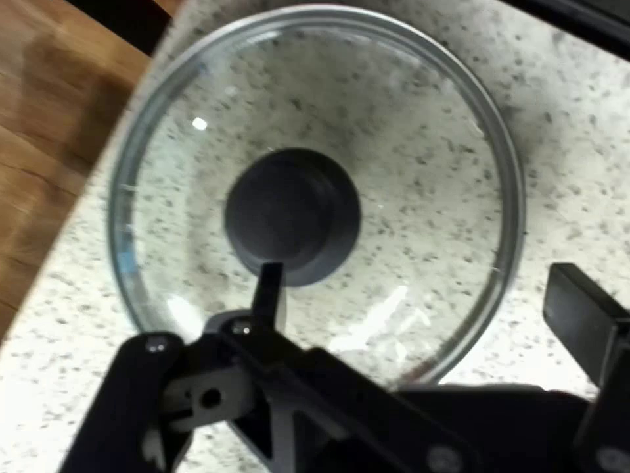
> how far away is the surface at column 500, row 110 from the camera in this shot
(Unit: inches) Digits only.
8.4
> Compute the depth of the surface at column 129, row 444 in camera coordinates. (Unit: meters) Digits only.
0.081
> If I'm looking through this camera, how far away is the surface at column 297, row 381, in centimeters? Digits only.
9.0
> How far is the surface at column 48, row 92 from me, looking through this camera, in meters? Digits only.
1.229
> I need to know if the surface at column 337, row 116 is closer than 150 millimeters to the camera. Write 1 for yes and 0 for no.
0
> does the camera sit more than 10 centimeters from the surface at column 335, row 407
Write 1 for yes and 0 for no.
0
